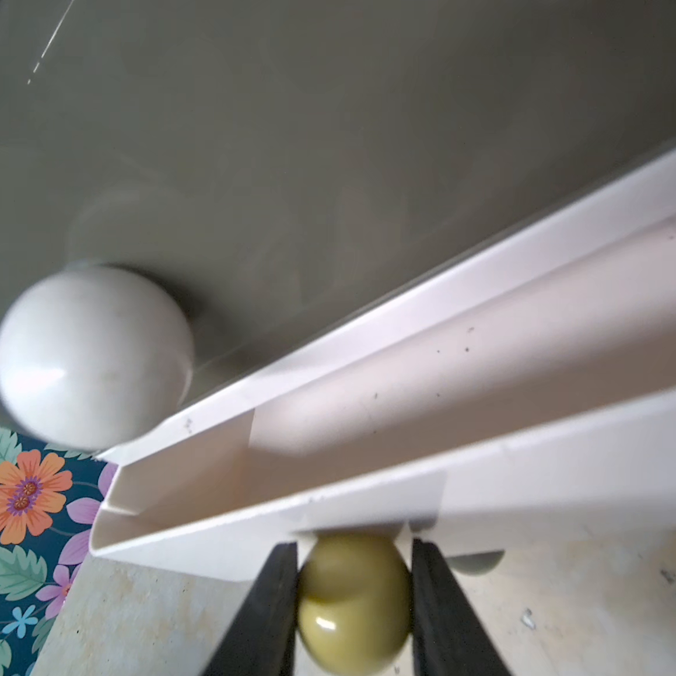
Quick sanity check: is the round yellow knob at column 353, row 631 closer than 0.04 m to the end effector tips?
yep
